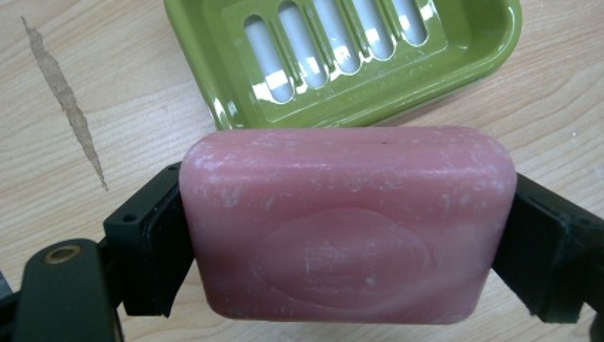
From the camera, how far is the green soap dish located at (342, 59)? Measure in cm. about 14.8 cm
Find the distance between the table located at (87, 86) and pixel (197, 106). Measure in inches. about 2.2 in
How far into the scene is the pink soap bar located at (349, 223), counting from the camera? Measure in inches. about 2.8 in
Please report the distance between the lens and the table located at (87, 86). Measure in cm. about 15.6 cm
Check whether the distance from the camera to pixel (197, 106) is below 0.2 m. yep
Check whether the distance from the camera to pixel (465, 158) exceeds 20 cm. nope
